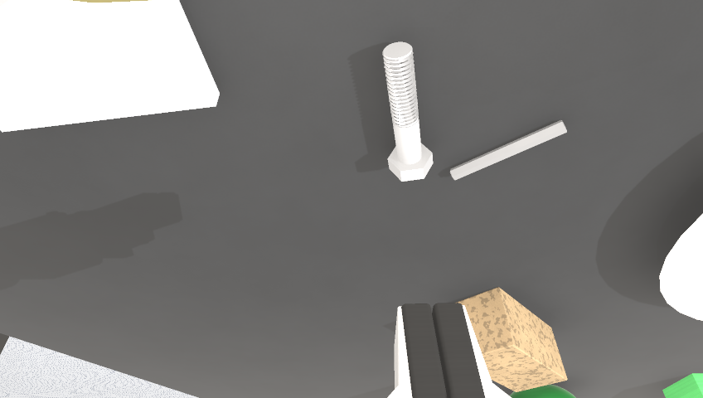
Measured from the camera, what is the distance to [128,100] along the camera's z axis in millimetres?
191

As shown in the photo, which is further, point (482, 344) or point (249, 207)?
point (482, 344)

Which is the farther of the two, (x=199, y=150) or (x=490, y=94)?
(x=199, y=150)

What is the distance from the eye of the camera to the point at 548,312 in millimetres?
367

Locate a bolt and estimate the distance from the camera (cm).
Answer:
(404,114), 19.0 cm

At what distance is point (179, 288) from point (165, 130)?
156 millimetres

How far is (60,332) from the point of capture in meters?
0.386

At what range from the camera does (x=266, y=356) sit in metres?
0.432

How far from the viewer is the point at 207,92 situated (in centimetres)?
18.8

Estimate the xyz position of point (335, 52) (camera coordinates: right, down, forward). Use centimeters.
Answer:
(-0.7, -6.0, 18.5)

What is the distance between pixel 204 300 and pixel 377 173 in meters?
0.189

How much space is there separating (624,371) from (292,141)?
456 millimetres

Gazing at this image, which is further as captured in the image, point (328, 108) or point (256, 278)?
point (256, 278)

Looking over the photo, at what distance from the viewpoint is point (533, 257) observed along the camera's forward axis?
0.999ft

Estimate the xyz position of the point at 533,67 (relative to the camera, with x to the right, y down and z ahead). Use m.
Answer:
(0.077, -0.056, 0.191)

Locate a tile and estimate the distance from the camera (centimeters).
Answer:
[97,62], 17.7 centimeters

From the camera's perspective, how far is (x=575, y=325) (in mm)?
387

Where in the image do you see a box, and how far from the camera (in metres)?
(514, 342), 0.309 metres

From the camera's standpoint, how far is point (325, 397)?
0.532 m

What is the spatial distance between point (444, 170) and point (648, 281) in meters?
0.207
